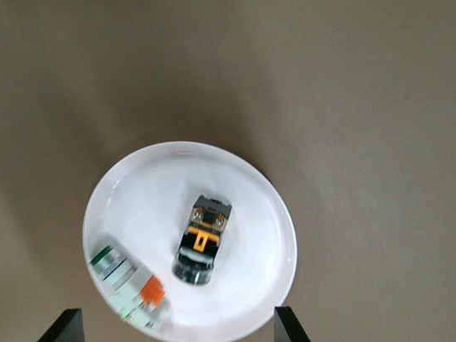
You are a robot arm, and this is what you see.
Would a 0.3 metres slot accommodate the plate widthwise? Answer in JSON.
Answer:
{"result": true}
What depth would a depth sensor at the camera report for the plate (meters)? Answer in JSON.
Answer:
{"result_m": 0.271}
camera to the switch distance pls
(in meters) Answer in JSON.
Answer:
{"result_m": 0.246}
